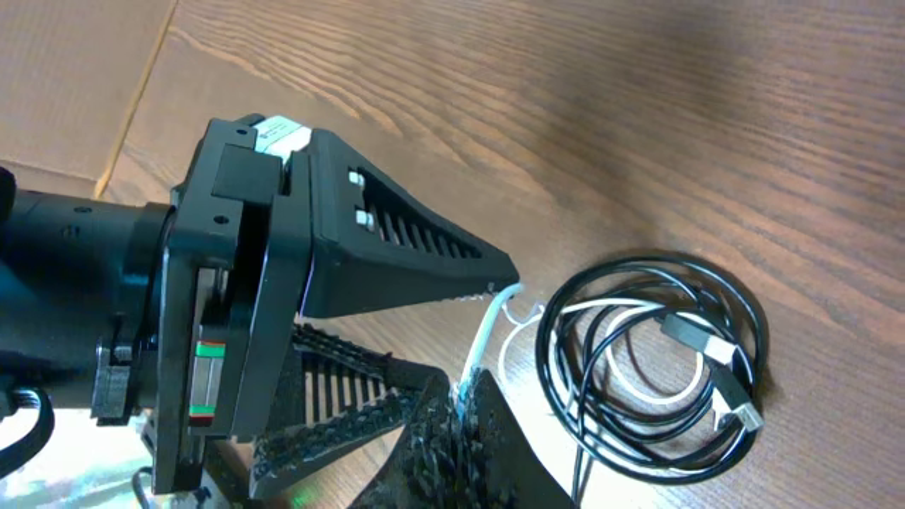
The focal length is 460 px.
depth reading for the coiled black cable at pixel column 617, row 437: 0.294 metres
